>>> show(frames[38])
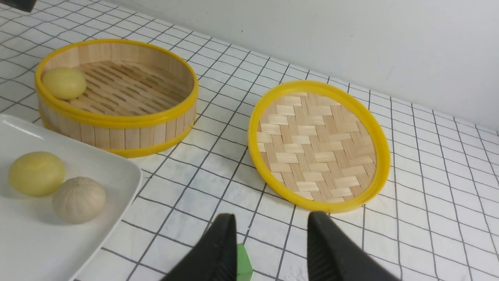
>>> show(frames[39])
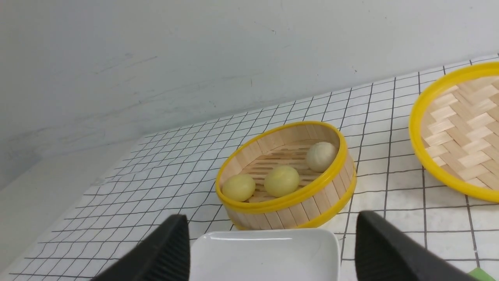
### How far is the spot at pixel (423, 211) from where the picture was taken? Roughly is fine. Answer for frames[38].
21 inches.

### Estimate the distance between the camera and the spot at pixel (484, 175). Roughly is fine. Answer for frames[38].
25 inches.

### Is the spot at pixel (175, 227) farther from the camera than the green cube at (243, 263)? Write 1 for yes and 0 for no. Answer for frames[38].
1

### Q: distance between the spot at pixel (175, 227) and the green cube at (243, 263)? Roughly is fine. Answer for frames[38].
4 inches.

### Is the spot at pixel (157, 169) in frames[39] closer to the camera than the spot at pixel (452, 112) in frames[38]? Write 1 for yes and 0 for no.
0

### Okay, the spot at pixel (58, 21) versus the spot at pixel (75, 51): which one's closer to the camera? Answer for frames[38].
The spot at pixel (75, 51).

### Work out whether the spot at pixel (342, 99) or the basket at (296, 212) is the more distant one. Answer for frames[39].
The spot at pixel (342, 99).

